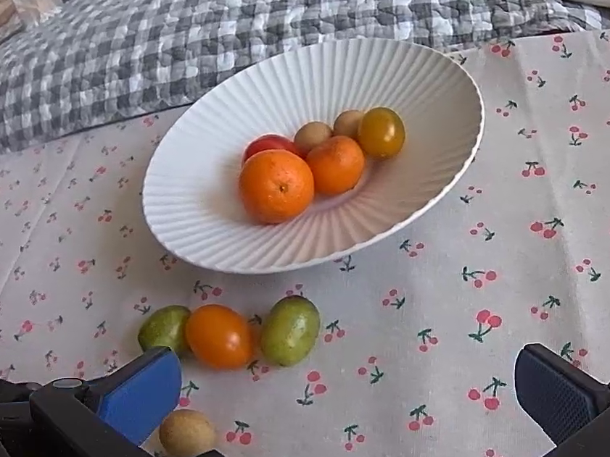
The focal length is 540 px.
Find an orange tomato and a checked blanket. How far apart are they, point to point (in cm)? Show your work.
Orange tomato: at (218, 334), depth ≈ 25.8 cm
Checked blanket: at (202, 11), depth ≈ 46.7 cm
Gap in the image plane ≈ 26.3 cm
Depth gap = 46.7 - 25.8 = 20.9 cm
Total distance = √(gap in the image plane² + depth gap²) = √(26.3² + 20.9²) = 33.6 cm
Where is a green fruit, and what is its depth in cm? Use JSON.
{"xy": [162, 326], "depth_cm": 26.9}
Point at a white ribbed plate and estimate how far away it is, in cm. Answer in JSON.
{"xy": [421, 82], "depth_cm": 34.6}
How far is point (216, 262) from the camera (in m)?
0.266
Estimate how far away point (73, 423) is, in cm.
7.3
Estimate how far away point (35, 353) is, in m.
0.311
